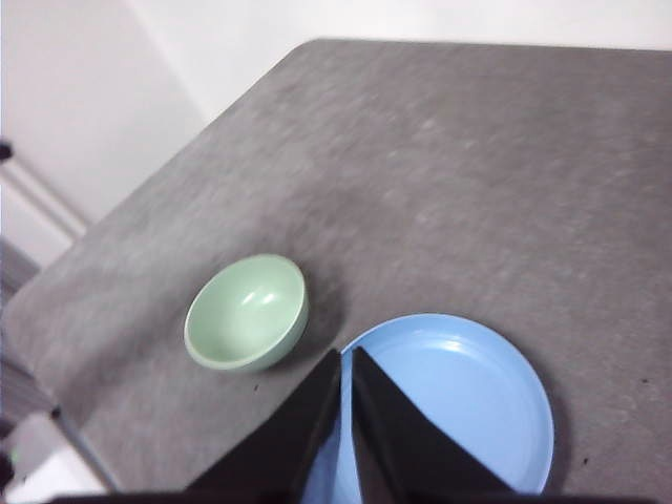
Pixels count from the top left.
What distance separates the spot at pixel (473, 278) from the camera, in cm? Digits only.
47.8
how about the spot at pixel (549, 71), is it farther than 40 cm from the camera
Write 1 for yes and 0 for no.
1
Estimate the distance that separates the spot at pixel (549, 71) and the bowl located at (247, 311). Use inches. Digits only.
19.8
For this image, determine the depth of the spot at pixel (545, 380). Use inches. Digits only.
15.6
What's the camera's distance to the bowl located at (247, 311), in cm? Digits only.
54.1
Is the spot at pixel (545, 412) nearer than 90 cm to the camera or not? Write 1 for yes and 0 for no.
1
